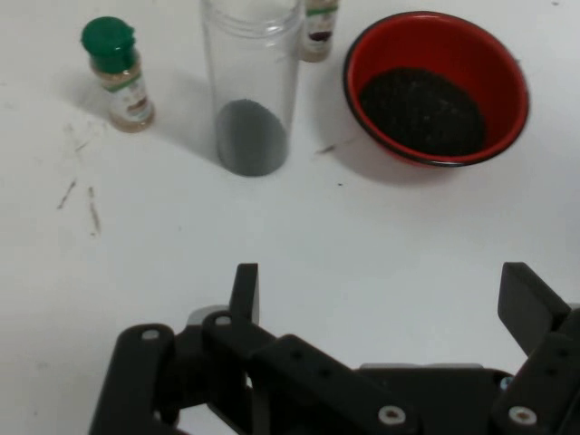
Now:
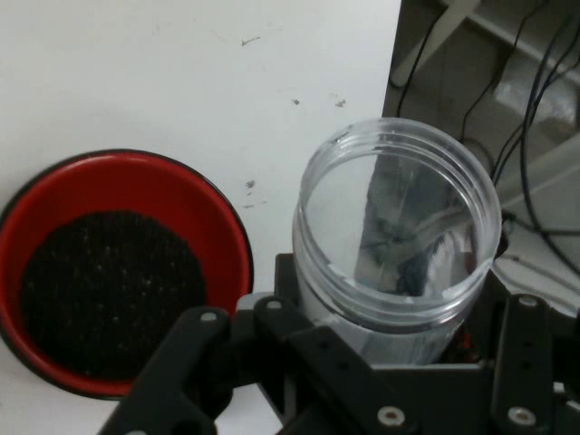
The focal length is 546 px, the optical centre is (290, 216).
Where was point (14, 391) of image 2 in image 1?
[346, 176]
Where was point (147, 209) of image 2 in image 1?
[442, 68]
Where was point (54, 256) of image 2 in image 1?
[380, 86]
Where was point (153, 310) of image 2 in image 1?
[450, 124]
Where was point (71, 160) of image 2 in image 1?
[400, 16]
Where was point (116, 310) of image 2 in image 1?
[426, 115]
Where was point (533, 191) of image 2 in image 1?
out of view
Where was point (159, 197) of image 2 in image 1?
[454, 56]
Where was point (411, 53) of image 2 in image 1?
out of view
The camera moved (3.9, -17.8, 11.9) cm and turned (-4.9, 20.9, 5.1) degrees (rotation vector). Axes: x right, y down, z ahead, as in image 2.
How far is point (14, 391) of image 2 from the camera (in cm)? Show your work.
Match in image 1: (346, 176)
Lens distortion: small
Without the rotation = (346, 176) rotated by (4.9, -20.9, -5.1) degrees = (137, 130)
Parallax in y = 130 − 391 = -261 px
Pixels from centre = 130 − 216 = -86 px
Depth = (focal length × move down − pixels from centre × move ahead) / parallax = (546 × (-17.8) − (-86) × 11.9) / (-261) = (-9718.8 − (-1023.4)) / (-261) = -8695.4 / (-261) = 33.3 cm
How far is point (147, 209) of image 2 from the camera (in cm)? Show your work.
Match in image 1: (442, 68)
Lens distortion: small
Without the rotation = (442, 68) rotated by (4.9, -20.9, -5.1) degrees = (225, 17)
Parallax in y = 17 − 209 = -192 px
Pixels from centre = 17 − 216 = -199 px
Depth = (focal length × move down − pixels from centre × move ahead) / parallax = (546 × (-17.8) − (-199) × 11.9) / (-192) = (-9718.8 − (-2368.1)) / (-192) = -7350.7 / (-192) = 38.3 cm
